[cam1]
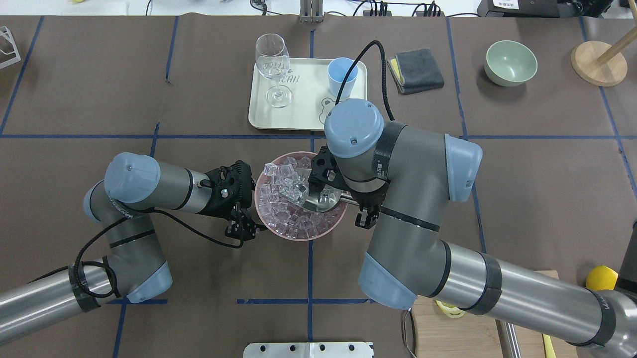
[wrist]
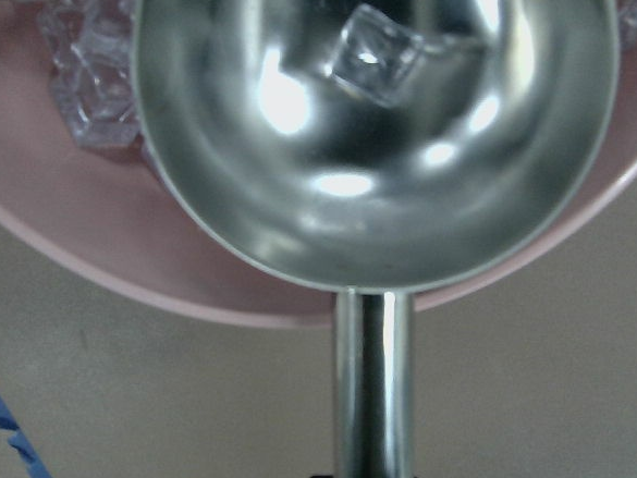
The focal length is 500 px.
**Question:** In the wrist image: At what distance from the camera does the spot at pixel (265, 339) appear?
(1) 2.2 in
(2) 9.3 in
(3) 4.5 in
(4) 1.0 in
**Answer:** 2

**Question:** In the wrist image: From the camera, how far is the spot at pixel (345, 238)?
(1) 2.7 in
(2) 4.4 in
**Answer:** 2

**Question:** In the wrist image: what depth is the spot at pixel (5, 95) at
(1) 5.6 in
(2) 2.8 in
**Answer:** 1

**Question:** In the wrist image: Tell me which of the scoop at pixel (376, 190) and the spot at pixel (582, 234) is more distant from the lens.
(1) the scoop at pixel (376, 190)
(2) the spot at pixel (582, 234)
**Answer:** 2

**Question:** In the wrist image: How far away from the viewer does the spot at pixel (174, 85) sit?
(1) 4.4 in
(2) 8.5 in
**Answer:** 1

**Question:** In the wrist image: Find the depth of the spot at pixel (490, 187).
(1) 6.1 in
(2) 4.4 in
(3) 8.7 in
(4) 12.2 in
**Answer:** 2

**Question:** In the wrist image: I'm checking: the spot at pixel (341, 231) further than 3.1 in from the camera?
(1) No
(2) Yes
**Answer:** 2

